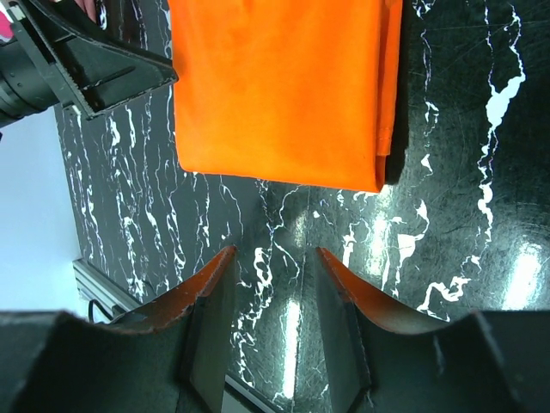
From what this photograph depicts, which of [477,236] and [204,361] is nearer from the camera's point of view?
[204,361]

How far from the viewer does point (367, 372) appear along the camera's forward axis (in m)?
0.06

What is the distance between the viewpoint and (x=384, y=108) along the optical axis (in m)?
0.22

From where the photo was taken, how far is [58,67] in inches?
10.73

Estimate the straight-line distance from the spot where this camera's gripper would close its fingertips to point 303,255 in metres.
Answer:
0.17

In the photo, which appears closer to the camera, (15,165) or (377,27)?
(377,27)

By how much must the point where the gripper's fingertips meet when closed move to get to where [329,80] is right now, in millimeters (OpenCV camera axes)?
(35, -104, 71)

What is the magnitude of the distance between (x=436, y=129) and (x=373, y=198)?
2.60 inches

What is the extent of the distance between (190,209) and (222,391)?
32.2cm

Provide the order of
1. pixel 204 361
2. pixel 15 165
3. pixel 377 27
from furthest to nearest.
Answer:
pixel 15 165 > pixel 377 27 > pixel 204 361

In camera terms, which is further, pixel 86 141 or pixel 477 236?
pixel 86 141

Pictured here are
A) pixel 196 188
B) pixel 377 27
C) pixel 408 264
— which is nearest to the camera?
pixel 377 27

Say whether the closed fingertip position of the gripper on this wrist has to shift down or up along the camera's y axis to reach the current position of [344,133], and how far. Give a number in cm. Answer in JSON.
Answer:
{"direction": "up", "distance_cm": 7.0}

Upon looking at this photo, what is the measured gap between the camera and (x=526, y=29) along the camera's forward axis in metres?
0.17

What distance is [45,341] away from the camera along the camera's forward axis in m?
0.03

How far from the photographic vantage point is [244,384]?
1.437 feet

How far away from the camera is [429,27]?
20.3 cm

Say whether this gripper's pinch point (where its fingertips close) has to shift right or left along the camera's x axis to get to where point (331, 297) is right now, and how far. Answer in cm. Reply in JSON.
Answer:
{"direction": "right", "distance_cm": 1.8}

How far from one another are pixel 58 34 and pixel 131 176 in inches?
10.02

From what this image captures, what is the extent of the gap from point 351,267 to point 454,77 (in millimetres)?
158

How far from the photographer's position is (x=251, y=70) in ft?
0.83

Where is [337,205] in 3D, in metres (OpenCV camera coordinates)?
(0.048, -0.004, 0.278)

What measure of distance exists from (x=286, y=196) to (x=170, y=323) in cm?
24.7

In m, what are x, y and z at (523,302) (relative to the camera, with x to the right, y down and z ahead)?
(0.152, 0.057, 0.206)

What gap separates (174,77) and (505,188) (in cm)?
27.4

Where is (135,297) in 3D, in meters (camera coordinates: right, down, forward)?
(-0.257, 0.156, 0.600)

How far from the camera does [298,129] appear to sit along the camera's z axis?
24.2 centimetres
